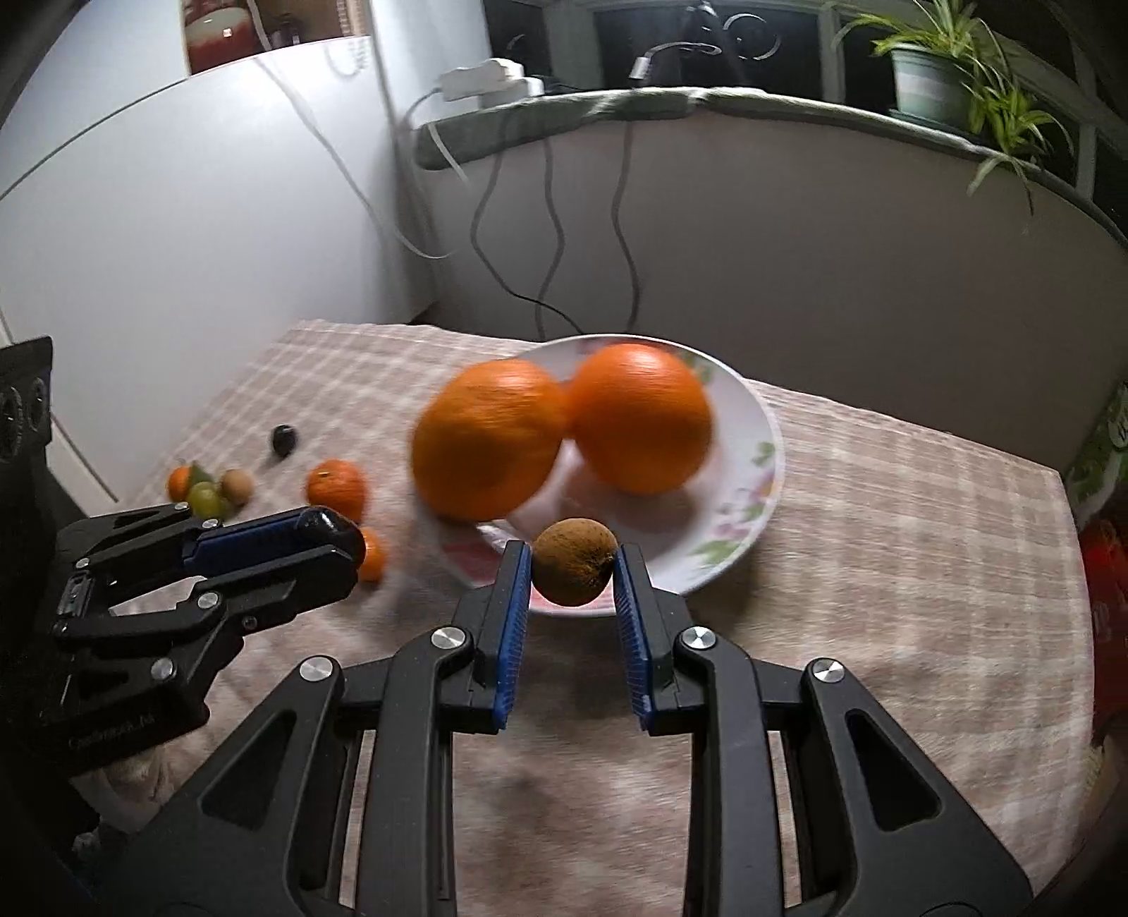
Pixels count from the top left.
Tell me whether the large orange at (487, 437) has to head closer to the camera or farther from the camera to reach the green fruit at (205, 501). Farther.
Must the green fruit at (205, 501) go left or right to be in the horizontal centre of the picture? Right.
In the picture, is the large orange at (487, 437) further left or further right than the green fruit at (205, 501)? Right.
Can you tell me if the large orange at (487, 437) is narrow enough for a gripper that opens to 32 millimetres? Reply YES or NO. NO.
